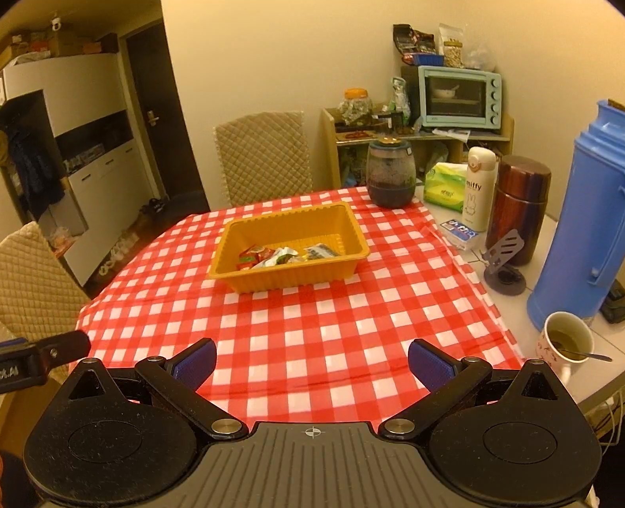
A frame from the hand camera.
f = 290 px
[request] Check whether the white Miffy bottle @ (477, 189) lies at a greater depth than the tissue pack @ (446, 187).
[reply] No
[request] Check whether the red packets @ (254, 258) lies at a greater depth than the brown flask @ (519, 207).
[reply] Yes
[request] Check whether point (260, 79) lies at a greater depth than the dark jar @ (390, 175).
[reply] Yes
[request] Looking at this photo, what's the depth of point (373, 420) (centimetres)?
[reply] 31cm
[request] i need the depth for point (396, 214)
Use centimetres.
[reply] 70cm
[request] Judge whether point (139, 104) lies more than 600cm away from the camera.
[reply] No
